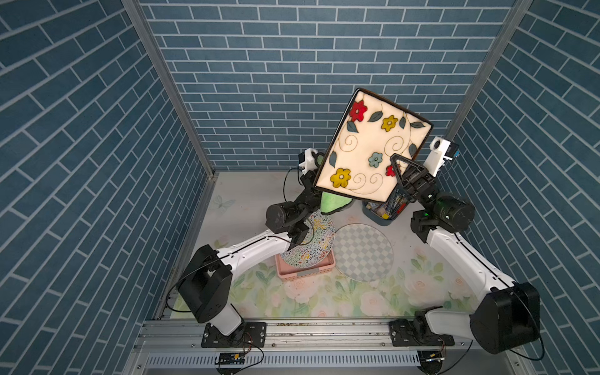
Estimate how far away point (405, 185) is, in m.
0.523
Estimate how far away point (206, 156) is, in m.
1.165
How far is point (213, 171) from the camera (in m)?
1.257
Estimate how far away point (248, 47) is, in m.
0.810
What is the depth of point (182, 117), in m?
0.986
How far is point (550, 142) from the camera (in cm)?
63.7
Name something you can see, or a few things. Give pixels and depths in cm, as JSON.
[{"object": "round checkered plate", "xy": [363, 252], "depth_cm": 93.7}, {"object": "pink perforated plastic basket", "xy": [286, 272], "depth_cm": 87.0}]
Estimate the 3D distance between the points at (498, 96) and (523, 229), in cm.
46.8
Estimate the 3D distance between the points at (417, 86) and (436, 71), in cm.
7.8
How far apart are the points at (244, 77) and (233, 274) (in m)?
0.756
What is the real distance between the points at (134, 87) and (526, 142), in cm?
123.9
